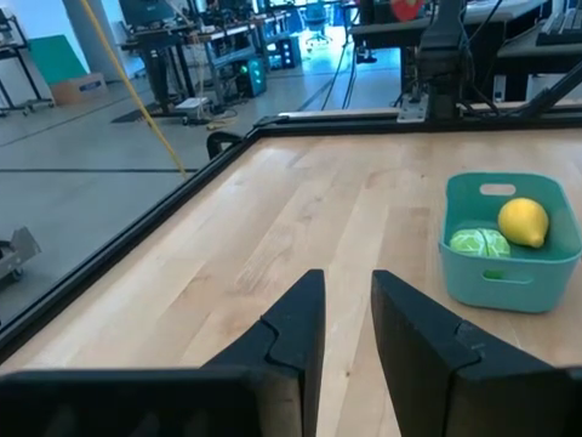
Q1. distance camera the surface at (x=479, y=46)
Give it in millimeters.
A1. The depth is 950 millimeters.

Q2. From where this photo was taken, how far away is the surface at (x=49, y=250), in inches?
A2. Around 90.8 inches.

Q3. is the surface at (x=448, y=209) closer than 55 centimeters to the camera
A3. Yes

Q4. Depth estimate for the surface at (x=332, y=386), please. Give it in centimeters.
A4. Its depth is about 27.9 centimeters.

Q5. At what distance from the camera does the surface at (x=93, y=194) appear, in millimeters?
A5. The camera is 2960 millimeters from the surface at (x=93, y=194).

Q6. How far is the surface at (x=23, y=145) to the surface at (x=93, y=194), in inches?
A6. Looks like 90.5 inches.

